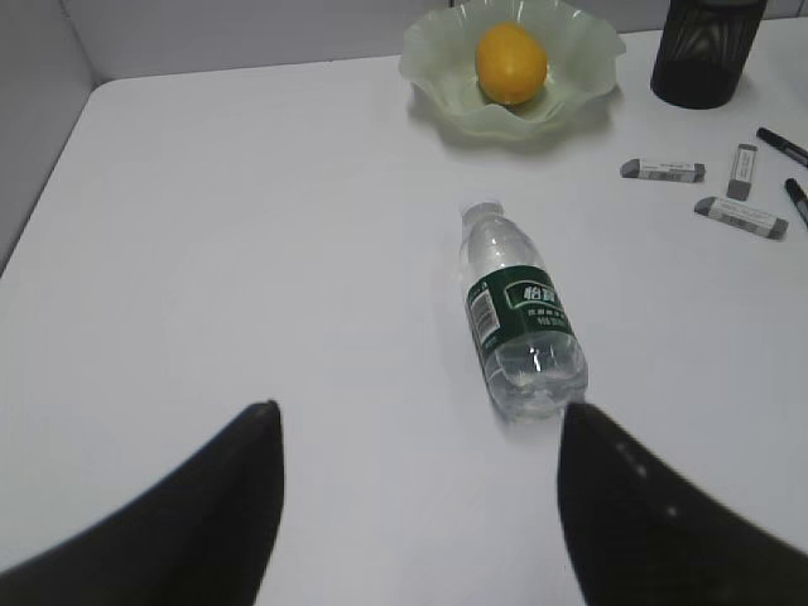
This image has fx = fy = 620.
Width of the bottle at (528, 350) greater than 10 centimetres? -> nope
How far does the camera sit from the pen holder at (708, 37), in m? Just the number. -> 0.554
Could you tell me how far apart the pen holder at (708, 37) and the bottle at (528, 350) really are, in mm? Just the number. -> 374
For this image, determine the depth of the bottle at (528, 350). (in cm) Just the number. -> 36.5
